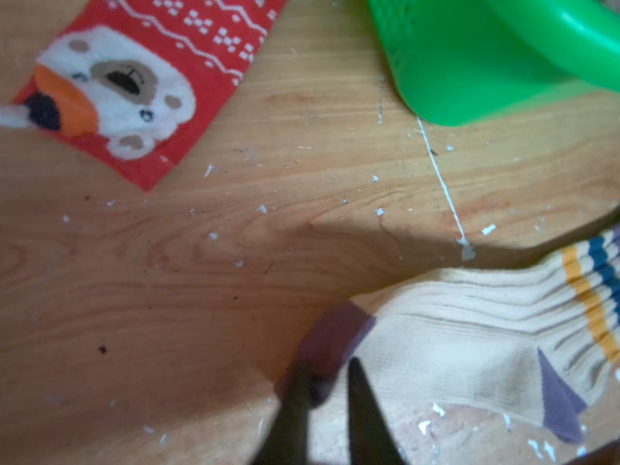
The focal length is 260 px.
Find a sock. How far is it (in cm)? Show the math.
Position in the image: (511, 343)
Opposite edges: (493, 271), (552, 431)
Size in pixels = √((552 - 493)² + (431 - 271)²) = 171 px
Physical size ≈ 9.0 cm
Depth = focal length × physical size / size in pixels = 260 × 9.0 / 171 = 13.7 cm
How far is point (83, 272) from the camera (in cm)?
11.5
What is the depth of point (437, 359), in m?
0.134
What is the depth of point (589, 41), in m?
0.062
